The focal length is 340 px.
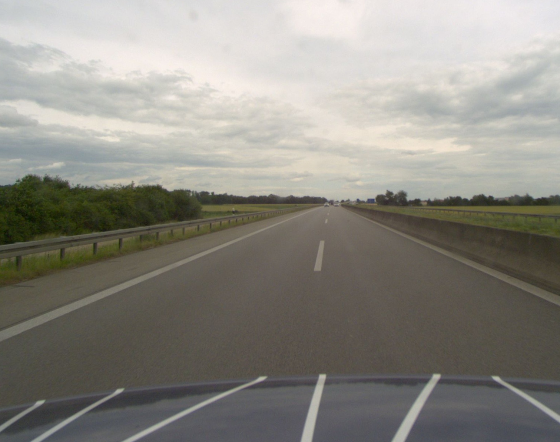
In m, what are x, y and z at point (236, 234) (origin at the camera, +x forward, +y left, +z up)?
(18.76, 2.18, -0.71)

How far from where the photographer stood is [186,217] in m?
64.7

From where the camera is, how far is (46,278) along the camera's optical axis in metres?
8.74

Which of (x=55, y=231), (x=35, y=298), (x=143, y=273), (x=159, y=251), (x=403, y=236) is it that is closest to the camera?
(x=35, y=298)

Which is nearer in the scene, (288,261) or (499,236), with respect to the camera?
(499,236)

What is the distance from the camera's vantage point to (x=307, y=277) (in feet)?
25.1

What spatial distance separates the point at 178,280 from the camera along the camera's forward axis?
26.4 ft

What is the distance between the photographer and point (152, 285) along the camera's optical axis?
7.68m

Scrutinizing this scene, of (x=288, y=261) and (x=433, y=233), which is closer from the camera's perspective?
(x=288, y=261)

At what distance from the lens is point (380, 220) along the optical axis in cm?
2426

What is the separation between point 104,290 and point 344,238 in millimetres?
10023

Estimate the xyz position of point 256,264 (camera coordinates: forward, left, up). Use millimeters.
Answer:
(9583, 569, -1186)

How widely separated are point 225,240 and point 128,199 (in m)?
36.9

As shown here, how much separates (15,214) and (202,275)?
3202 cm

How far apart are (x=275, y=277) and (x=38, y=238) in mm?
34786

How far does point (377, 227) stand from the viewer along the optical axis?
19906 millimetres

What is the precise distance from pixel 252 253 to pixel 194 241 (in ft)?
18.5

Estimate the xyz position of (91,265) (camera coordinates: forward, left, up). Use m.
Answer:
(10.25, 5.13, -1.22)

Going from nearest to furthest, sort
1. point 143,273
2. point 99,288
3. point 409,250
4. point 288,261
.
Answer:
point 99,288 → point 143,273 → point 288,261 → point 409,250

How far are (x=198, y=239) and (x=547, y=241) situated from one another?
14.0 m

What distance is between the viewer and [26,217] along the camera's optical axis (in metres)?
33.5

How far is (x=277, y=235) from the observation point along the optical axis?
1720 centimetres

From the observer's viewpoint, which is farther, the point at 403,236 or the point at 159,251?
the point at 403,236
